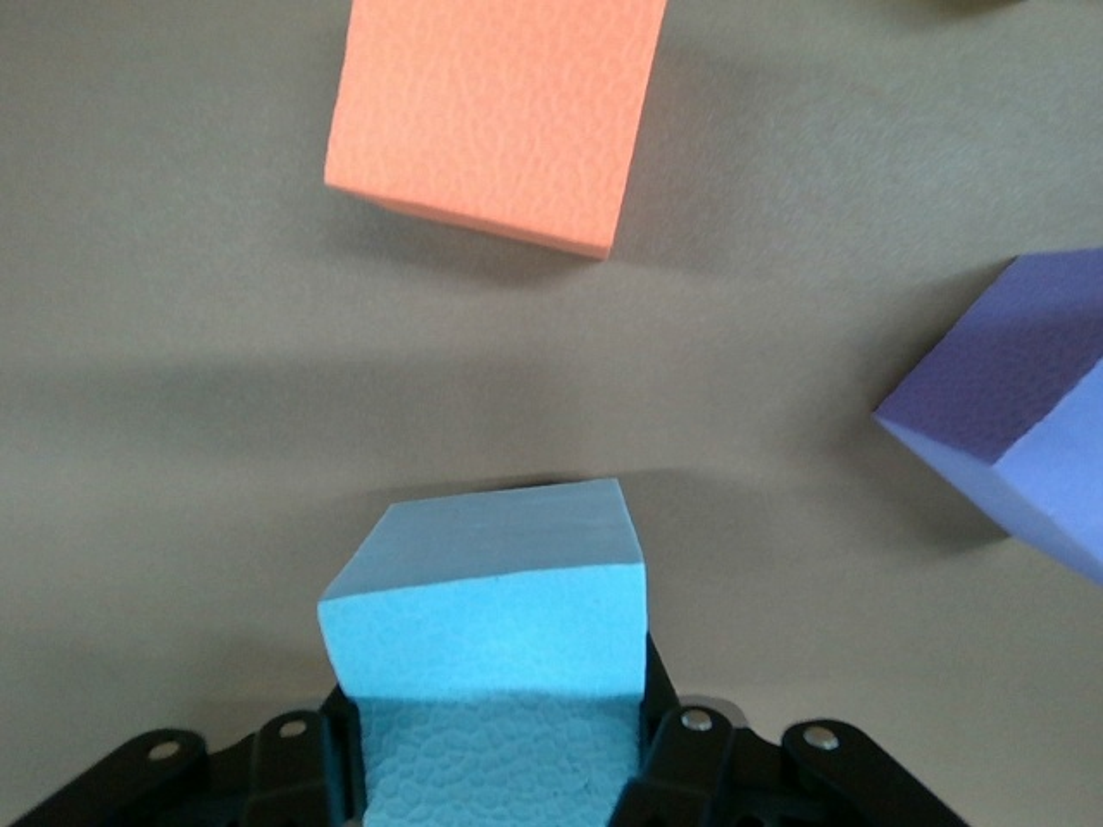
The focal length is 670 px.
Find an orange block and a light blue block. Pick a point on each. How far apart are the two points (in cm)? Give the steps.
Orange block: at (488, 112), depth ≈ 12.8 cm
Light blue block: at (485, 621), depth ≈ 11.9 cm
Offset across the image ≈ 9.5 cm
Depth offset = 12.8 - 11.9 = 0.9 cm
Total distance = √(offset across the image² + depth offset²) = √(9.5² + 0.9²) = 9.5 cm
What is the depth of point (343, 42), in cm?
18.6
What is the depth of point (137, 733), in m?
0.232
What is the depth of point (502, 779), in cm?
12.4
